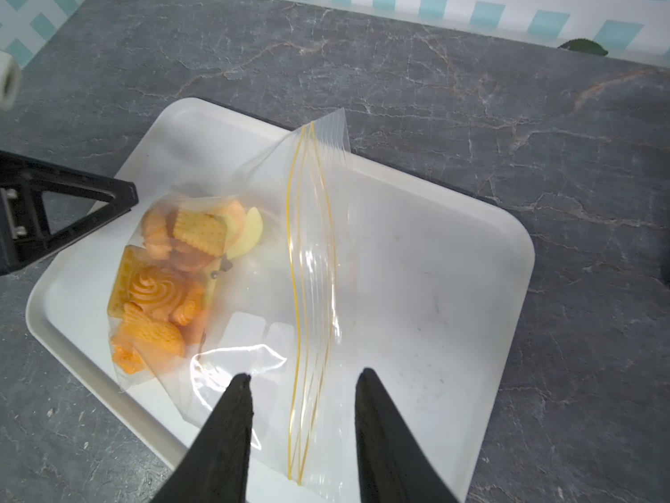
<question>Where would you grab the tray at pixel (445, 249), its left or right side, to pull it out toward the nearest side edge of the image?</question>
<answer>right</answer>
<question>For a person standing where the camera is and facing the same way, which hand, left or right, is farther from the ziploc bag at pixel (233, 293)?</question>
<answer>right</answer>
